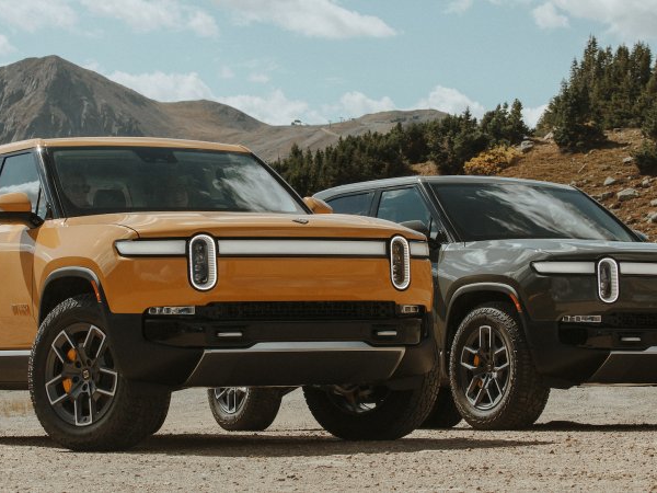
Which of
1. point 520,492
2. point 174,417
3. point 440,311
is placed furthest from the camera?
point 174,417

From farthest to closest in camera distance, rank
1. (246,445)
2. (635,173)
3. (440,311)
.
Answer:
(635,173) → (440,311) → (246,445)

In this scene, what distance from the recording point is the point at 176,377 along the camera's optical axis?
755cm

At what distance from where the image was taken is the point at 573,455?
7.71 meters

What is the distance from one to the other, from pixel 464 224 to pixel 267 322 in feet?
11.8

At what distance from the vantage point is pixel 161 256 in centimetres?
745

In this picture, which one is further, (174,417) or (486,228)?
(174,417)

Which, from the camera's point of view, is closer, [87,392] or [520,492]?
[520,492]

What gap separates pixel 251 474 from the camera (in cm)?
679

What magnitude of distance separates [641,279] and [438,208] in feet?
6.11

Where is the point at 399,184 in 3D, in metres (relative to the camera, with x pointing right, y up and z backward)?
(0.58, 0.51, -11.52)

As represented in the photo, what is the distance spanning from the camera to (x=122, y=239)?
24.8 ft

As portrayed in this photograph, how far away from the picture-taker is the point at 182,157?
360 inches

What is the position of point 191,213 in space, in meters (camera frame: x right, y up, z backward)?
(-0.80, 0.19, -8.15)

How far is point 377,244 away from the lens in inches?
313

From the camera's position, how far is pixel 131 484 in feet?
21.0

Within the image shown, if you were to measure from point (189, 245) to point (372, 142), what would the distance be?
176 feet

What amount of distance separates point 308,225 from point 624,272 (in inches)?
115

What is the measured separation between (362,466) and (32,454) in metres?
2.08

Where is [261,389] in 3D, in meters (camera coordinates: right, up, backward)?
(-0.57, -1.20, -11.74)

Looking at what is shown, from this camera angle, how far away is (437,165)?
5592 cm

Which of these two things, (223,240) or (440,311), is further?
(440,311)

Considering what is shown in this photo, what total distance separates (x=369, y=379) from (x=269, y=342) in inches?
31.4
